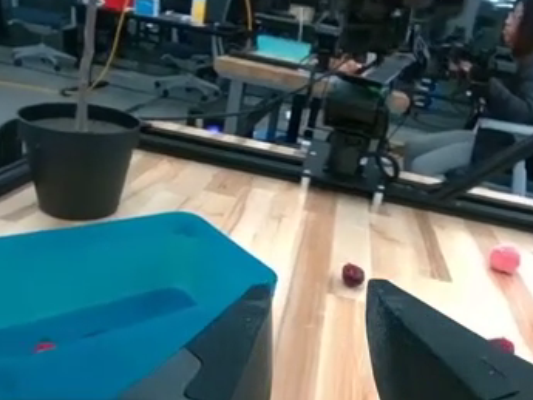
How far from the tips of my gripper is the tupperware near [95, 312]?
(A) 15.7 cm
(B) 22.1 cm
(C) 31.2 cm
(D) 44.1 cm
C
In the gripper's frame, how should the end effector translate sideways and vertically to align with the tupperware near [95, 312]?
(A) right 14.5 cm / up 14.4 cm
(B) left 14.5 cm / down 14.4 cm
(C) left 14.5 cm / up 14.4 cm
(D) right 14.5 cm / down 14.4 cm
B
